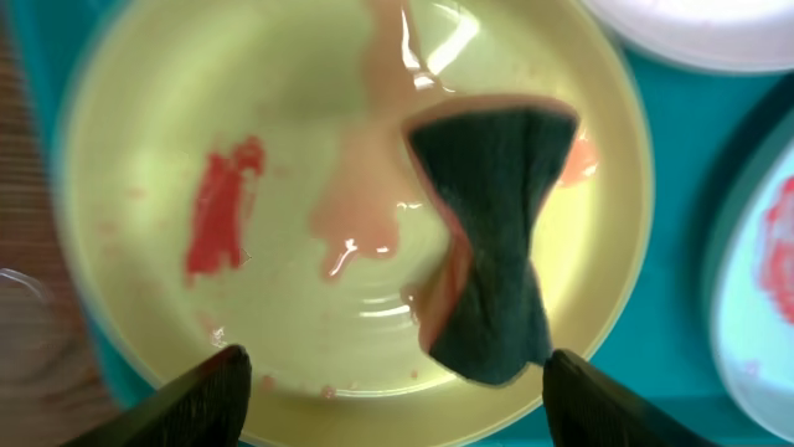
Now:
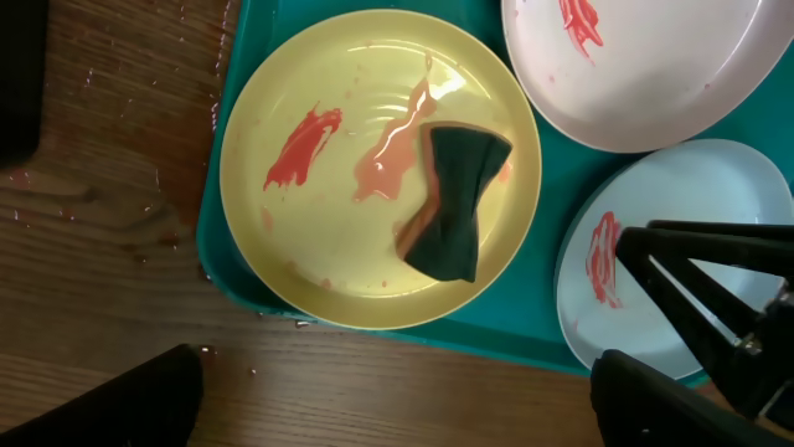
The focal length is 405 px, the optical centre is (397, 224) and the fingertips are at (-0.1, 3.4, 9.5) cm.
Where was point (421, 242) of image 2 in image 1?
[453, 322]
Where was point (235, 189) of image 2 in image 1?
[135, 302]
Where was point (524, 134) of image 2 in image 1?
[598, 85]
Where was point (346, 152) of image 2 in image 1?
[289, 200]
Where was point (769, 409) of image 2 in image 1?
out of view
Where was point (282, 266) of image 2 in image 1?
[256, 385]
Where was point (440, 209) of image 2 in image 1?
[474, 261]
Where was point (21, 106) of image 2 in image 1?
out of view
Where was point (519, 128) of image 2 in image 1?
[582, 74]
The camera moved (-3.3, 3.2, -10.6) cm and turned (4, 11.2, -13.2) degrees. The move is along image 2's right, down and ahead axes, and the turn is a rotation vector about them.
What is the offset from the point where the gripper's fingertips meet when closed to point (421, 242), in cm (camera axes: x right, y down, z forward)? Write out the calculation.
Same point in image 1: (453, 322)
Lens distortion: small
With the camera's turn undone = (453, 322) rotated by (-4, -11.2, 13.2) degrees = (347, 353)
Parallax in y = 353 − 242 = 111 px
Pixels from centre = 353 − 224 = 129 px
Depth = (focal length × move down − pixels from centre × move ahead) / parallax = (405 × 3.2 − 129 × (-10.6)) / 111 = (1296 − (-1367.4)) / 111 = 2663.4 / 111 = 24.0 cm
Right of the camera = (x − centre x) × depth / focal length = (421 − 397) × 24.0 / 405 = 1.4 cm
Down from the camera = (y − centre y) × depth / focal length = (242 − 224) × 24.0 / 405 = 1.1 cm
From the fingertips = (right, down, depth) − fingertips = (1.4, 1.1, 24.0) − (-0.1, 3.4, 9.5) = (1.5, -2.3, 14.5) cm
Would closing now pinch that exact spot? no
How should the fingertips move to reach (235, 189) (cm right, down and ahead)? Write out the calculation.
Same point in image 1: (135, 302)
Lens distortion: small
With the camera's turn undone = (135, 302) rotated by (-4, -11.2, 13.2) degrees = (-17, 264)
Parallax in x = -17 − 235 = -252 px
Pixels from centre = -17 − 397 = -414 px
Depth = (focal length × move right − pixels from centre × move ahead) / parallax = (405 × (-3.3) − (-414) × (-10.6)) / (-252) = (-1336.5 − 4388.4) / (-252) = -5724.9 / (-252) = 22.7 cm
Right of the camera = (x − centre x) × depth / focal length = (235 − 397) × 22.7 / 405 = -9.1 cm
Down from the camera = (y − centre y) × depth / focal length = (189 − 224) × 22.7 / 405 = -2.0 cm
From the fingertips = (right, down, depth) − fingertips = (-9.1, -2.0, 22.7) − (-0.1, 3.4, 9.5) = (-9.0, -5.4, 13.2) cm
Would closing now pinch that exact spot? no
